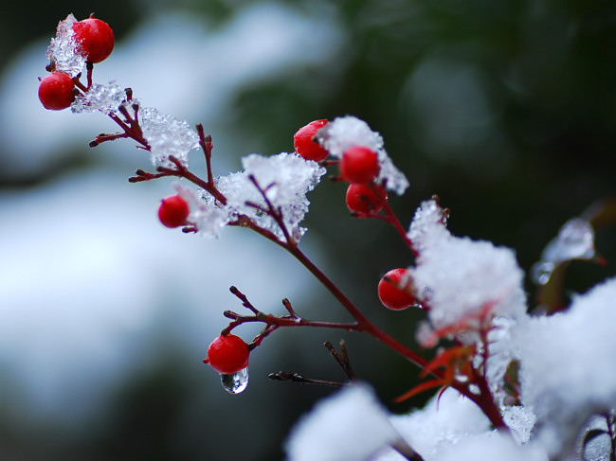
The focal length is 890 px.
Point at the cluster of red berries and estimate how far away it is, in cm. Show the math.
Pixel: (93, 53)
Edges: (45, 108), (104, 22)
Size in pixels = √((104 − 45)² + (108 − 22)²) = 104 px
Real size ≈ 1.9 cm
Distance = focal length × real size / size in pixels = 890 × 1.9 / 104 = 16.3 cm
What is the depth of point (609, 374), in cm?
12.4
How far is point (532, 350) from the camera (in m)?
0.134
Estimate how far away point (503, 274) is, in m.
0.129
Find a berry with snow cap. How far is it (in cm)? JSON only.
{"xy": [94, 39], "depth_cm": 16.1}
